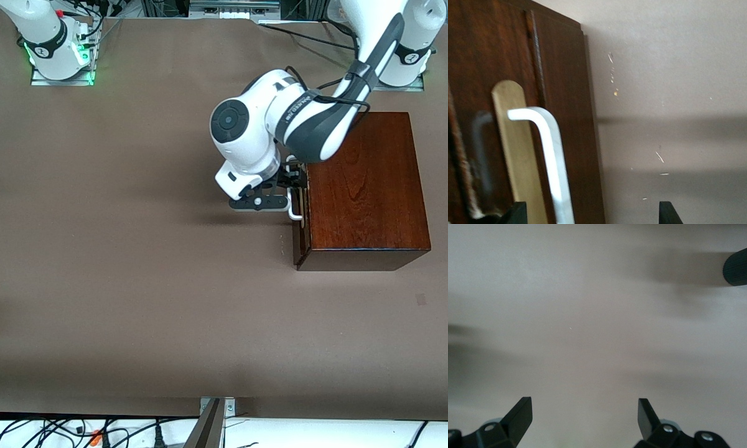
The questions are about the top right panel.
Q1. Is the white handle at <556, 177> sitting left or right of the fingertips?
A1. Left.

